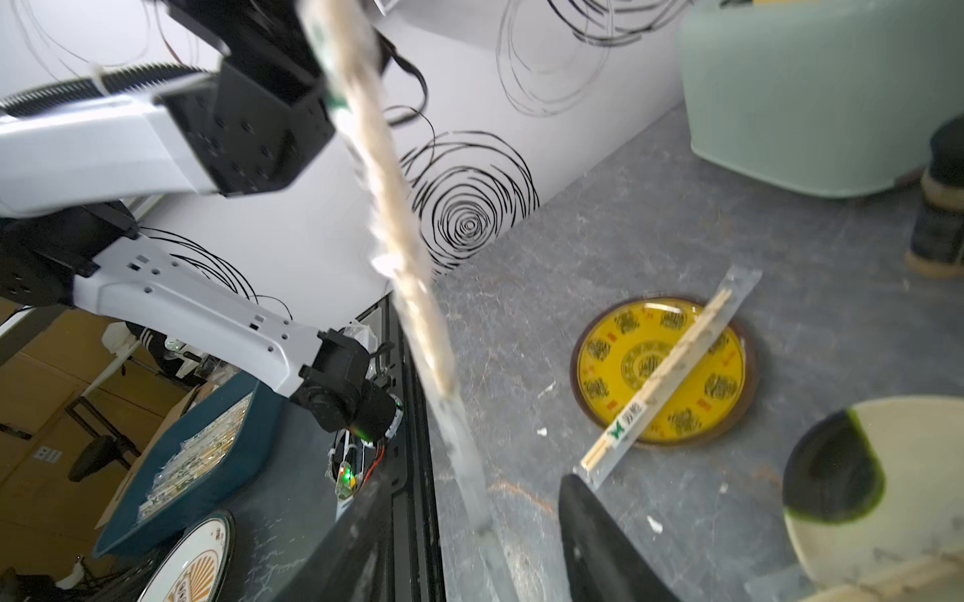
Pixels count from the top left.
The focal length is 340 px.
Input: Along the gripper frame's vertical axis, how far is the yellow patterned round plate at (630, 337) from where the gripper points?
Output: Down: 10.0cm
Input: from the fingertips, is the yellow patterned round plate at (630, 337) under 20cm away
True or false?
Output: False
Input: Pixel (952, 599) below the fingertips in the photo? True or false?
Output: True
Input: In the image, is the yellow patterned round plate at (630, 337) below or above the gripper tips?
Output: Above
